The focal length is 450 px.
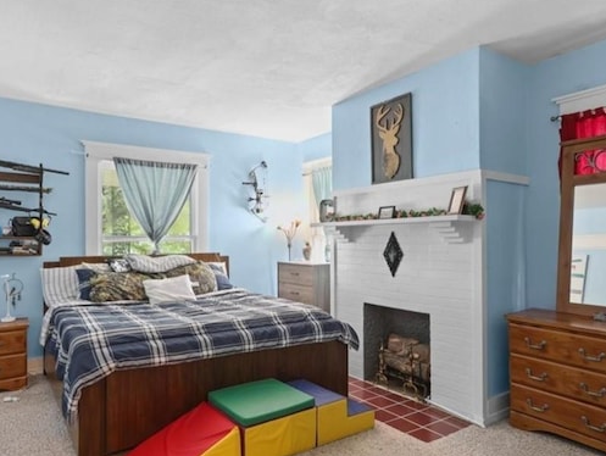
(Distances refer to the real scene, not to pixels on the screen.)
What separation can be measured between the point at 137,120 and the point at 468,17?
3.49 meters

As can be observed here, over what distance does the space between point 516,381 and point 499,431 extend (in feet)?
1.13

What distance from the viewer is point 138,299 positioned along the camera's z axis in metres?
3.86

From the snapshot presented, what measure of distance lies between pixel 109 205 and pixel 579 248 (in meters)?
4.28

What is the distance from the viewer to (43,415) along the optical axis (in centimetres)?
312

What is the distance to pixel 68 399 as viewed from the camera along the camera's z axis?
2.36 meters

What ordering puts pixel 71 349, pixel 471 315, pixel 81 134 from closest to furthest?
pixel 71 349 < pixel 471 315 < pixel 81 134

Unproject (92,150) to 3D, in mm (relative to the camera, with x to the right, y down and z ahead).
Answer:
(-2121, -774, 4545)

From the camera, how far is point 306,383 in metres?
2.95

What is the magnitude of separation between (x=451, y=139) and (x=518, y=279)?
1.15 meters

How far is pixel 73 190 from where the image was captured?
447cm

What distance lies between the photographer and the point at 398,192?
12.1 ft

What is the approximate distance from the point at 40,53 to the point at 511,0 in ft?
10.0

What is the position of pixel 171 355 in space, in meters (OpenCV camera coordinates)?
(-0.76, 0.74, 2.58)

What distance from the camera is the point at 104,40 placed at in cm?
299

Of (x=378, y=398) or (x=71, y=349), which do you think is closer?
(x=71, y=349)

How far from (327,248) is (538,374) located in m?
2.93

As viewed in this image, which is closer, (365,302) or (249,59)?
(249,59)

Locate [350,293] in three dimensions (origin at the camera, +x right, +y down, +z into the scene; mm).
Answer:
(438, 604, 4116)

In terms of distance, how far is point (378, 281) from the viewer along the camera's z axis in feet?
12.6

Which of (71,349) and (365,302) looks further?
(365,302)

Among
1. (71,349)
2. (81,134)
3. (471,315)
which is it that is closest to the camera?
(71,349)

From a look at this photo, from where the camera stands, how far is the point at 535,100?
3.39 m
